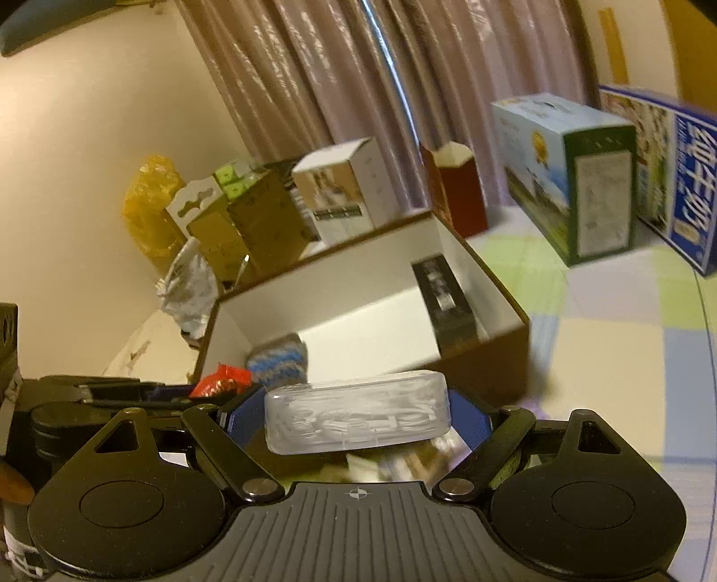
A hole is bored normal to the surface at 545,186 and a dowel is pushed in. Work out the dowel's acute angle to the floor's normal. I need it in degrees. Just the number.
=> 90
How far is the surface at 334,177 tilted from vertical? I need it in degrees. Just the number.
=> 0
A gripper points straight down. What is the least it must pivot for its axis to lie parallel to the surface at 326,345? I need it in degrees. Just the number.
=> 88
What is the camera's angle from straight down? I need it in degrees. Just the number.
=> 55
